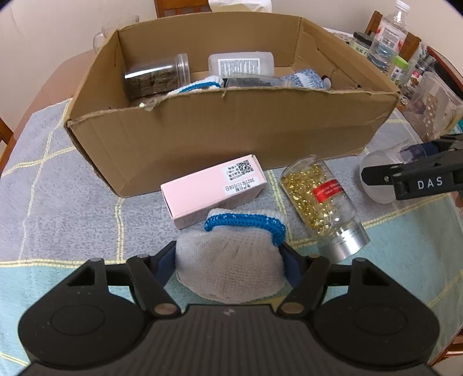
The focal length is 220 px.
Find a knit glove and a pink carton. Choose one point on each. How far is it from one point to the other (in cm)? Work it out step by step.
Knit glove: at (228, 265), depth ≈ 11.9 cm
Pink carton: at (211, 193), depth ≈ 15.5 cm
Difference in the image plane ≈ 4.3 cm
Depth difference = 15.5 - 11.9 = 3.6 cm
Distance = √(difference in the image plane² + depth difference²) = √(4.3² + 3.6²) = 5.6 cm
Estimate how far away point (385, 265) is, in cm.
16.7
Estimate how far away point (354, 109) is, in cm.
14.7
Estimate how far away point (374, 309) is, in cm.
5.0
